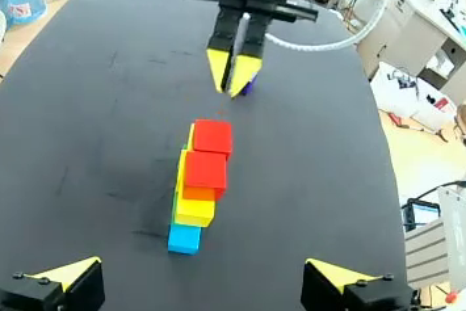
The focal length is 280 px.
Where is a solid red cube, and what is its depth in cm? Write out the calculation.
Pixel: (213, 135)
Edge pixels: (194, 132), (231, 140)
Size in pixels = sqrt((231 - 194)^2 + (140 - 132)^2) = 38 px
Actual size ≈ 3.2 cm
Distance from the camera = focal length * actual size / size in pixels = 280 * 3.2 / 38 = 23.6 cm
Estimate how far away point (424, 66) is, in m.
1.51
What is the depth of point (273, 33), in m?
0.53
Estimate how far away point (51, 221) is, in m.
0.28
